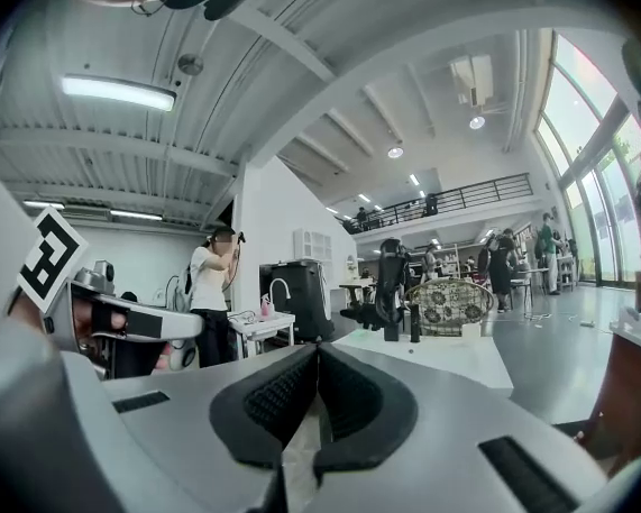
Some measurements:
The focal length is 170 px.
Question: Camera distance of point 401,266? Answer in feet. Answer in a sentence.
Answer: The camera is separated from point 401,266 by 5.5 ft.

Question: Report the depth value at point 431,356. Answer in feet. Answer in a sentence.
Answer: The z-distance from the camera to point 431,356 is 1.7 ft.

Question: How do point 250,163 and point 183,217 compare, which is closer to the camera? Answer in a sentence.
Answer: Point 250,163 and point 183,217 differ in depth, and the closer of them is point 250,163.

